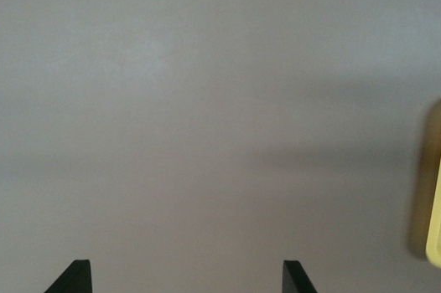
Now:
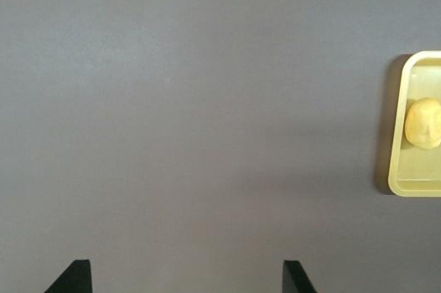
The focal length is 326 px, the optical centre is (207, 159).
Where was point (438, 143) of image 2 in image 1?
out of view
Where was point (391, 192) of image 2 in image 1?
[428, 261]
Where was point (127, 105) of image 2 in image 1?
[113, 155]
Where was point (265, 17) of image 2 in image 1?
[272, 52]
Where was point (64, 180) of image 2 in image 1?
[49, 234]
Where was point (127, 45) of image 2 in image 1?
[109, 89]
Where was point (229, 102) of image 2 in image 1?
[229, 153]
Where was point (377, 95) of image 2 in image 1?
[414, 145]
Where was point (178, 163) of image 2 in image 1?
[173, 220]
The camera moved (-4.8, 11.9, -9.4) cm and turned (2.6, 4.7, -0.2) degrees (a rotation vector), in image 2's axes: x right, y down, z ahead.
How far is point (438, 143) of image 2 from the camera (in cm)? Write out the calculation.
Match in image 1: out of view, so can't triangulate
Depth by eye ≈ 58.1 cm
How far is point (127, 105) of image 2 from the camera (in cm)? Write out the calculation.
Match in image 1: (113, 155)
Lens distortion: small
Without the rotation = (113, 155) rotated by (-2.6, -4.7, 0.2) degrees = (83, 170)
Parallax in y = 170 − 105 = 65 px
Pixels from centre = 170 − 159 = 11 px
Depth = (focal length × move down − pixels from centre × move ahead) / parallax = (326 × 11.9 − 11 × (-9.4)) / 65 = (3879.4 − (-103.4)) / 65 = 3982.8 / 65 = 61.3 cm
